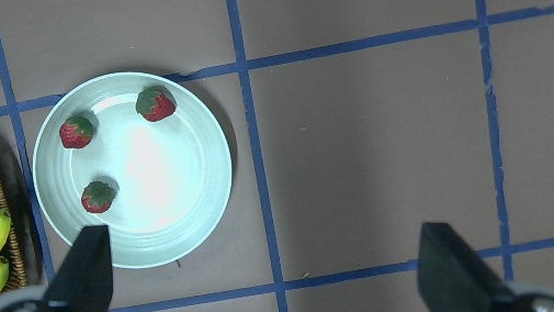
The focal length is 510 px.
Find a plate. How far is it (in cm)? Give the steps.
Pixel: (169, 184)
Edge pixels: (42, 124), (223, 213)
Size in pixels = √((223 - 42)² + (213 - 124)²) = 202 px
Actual size ≈ 19.8 cm
Depth = focal length × actual size / size in pixels = 510 × 19.8 / 202 = 50.0 cm
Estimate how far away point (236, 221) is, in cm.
53.5
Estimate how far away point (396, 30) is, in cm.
50.3
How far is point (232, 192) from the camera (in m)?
0.53
